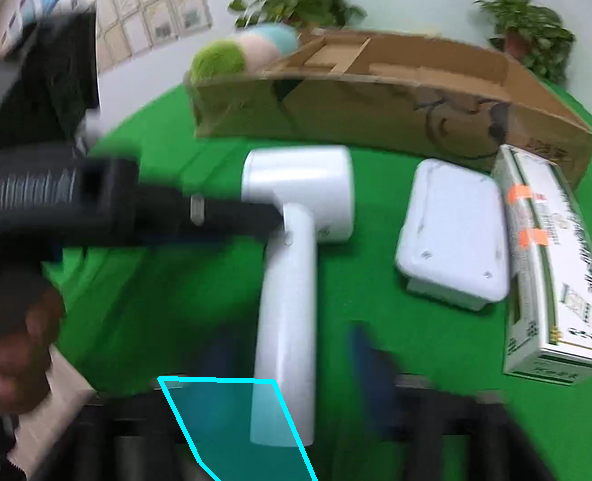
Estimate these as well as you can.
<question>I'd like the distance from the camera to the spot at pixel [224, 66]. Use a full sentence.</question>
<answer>The scene depth at the spot at pixel [224, 66] is 8.8 inches.</answer>
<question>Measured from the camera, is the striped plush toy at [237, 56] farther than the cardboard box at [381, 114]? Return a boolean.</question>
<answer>True</answer>
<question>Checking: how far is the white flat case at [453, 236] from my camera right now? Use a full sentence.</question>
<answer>The depth of the white flat case at [453, 236] is 5.1 inches.</answer>
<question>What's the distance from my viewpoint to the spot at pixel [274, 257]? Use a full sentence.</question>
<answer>The depth of the spot at pixel [274, 257] is 4.8 inches.</answer>
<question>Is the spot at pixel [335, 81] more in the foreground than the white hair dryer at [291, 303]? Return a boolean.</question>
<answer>False</answer>
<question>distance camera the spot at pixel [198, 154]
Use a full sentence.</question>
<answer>Relative to the camera, the spot at pixel [198, 154] sits at a depth of 11.0 inches.</answer>
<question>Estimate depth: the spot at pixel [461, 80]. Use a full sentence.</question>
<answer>From the lens, the spot at pixel [461, 80] is about 14.1 inches away.</answer>
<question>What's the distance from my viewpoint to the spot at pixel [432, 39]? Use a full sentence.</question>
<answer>The range from the camera to the spot at pixel [432, 39] is 14.2 inches.</answer>
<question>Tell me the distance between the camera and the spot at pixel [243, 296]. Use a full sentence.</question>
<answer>In this image, the depth of the spot at pixel [243, 296] is roughly 6.0 inches.</answer>
